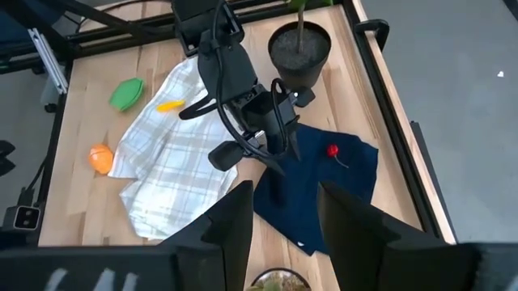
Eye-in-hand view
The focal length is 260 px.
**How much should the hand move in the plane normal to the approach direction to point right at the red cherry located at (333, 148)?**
12.0cm right, then 12.5cm down

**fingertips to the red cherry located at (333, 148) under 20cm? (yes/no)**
No

